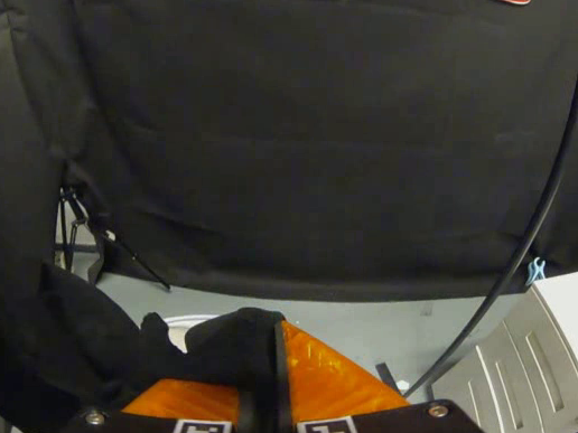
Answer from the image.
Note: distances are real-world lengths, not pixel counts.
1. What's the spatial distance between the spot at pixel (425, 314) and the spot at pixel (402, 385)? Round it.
~30 centimeters
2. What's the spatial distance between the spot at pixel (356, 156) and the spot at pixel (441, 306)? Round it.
~71 centimeters
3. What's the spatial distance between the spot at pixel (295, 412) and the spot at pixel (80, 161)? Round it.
~95 centimeters
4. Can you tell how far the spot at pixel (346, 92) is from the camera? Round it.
~75 centimeters
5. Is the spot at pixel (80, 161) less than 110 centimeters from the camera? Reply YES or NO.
YES
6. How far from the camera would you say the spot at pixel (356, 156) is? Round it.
~85 centimeters
